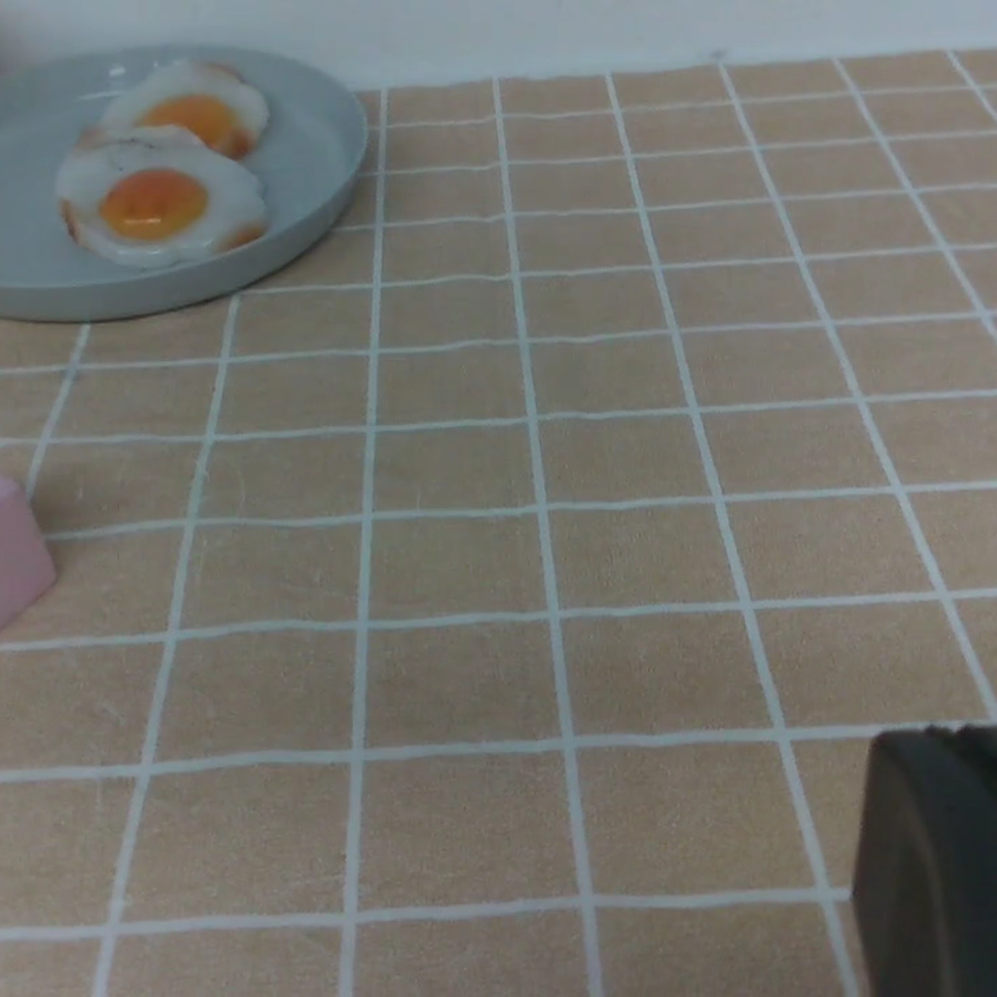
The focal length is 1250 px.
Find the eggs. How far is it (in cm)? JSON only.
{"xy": [157, 200], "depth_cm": 45.5}
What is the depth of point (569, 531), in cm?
33.6
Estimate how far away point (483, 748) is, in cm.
28.4
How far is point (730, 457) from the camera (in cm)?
35.4
